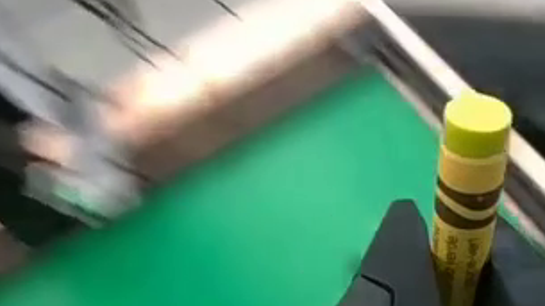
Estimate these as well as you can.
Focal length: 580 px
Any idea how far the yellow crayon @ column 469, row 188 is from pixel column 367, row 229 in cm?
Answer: 41.9 centimeters.
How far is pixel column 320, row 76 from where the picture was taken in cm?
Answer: 60.2 centimeters.
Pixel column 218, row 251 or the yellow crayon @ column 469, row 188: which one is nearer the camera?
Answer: The yellow crayon @ column 469, row 188.
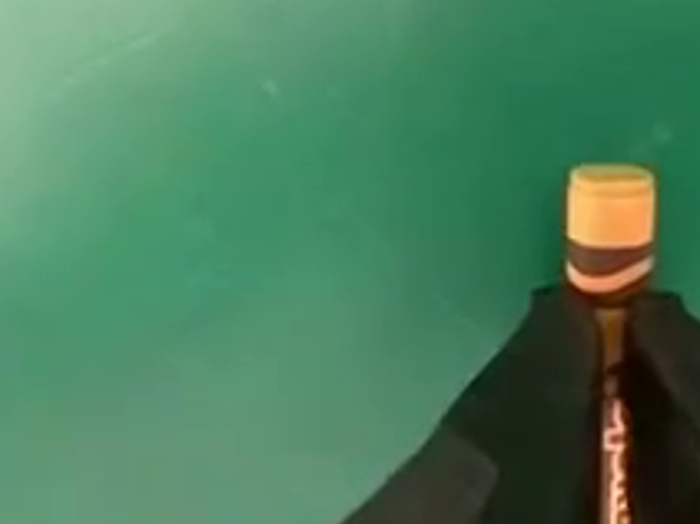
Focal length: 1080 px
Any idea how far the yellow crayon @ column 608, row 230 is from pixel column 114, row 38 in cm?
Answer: 5.2 centimeters.
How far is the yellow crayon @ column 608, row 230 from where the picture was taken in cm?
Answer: 10.6 centimeters.
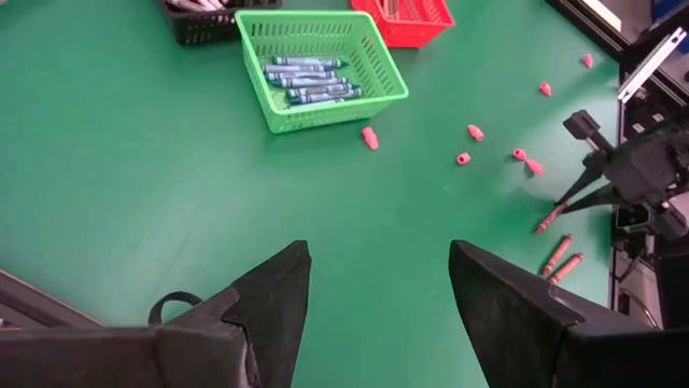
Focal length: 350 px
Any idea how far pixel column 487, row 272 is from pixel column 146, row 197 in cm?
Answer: 29.2 centimeters.
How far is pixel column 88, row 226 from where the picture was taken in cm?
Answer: 26.8 centimeters.
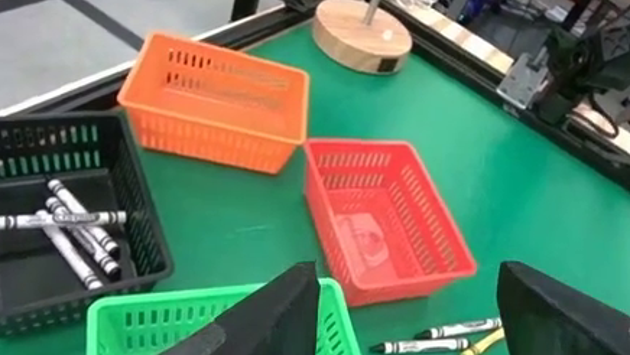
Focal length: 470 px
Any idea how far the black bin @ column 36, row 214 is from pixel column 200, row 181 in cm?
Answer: 12.7 centimeters.
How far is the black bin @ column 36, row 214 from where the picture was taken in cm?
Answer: 35.8 centimeters.
